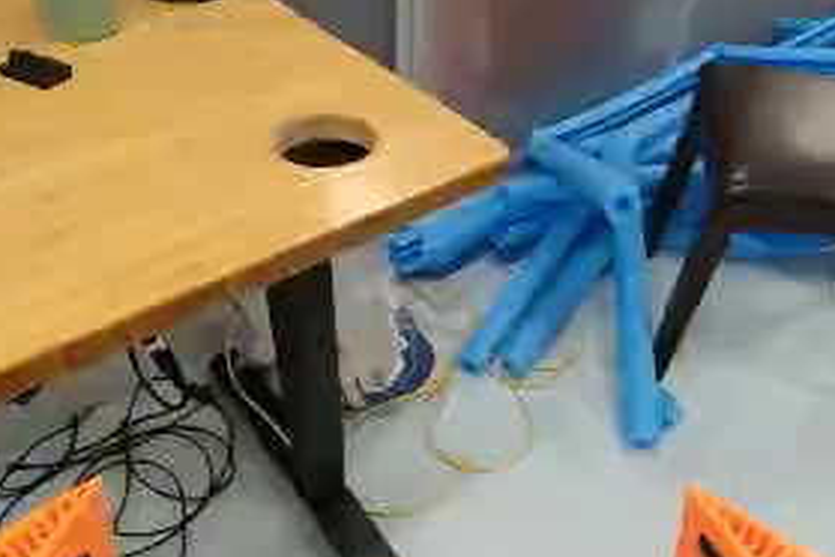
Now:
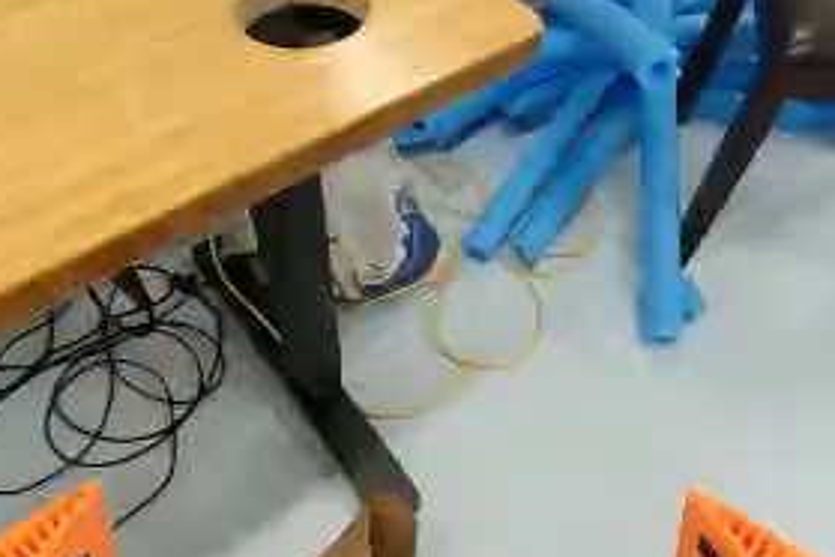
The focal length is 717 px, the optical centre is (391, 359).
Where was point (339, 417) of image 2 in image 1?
[341, 511]
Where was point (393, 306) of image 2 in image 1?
[393, 414]
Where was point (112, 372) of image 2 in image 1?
[128, 471]
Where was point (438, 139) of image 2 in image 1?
[434, 266]
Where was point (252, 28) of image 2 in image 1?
[286, 154]
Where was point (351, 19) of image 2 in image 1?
[362, 149]
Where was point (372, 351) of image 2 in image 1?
[373, 456]
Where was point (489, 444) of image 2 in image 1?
[483, 541]
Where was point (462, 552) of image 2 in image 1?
out of view
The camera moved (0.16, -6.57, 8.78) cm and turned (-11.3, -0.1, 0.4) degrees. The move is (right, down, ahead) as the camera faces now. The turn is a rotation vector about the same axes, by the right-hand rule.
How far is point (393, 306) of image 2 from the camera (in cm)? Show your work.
In image 1: (393, 414)
Lens distortion: small
Corrected for the turn = (393, 414) rotated by (11.3, 0.1, -0.4) degrees = (394, 272)
Shift in y = 272 - 306 = -34 px
Pixels from centre = 272 - 359 = -87 px
Depth = (focal length × move down - pixels from centre × move ahead) / shift = (717 × (-6.57) - (-87) × 8.78) / (-34) = (-4710.69 - (-763.86)) / (-34) = -3946.83 / (-34) = 116.1 cm
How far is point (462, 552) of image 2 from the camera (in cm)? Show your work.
In image 1: out of view, so can't triangulate
Depth ≈ 96.4 cm
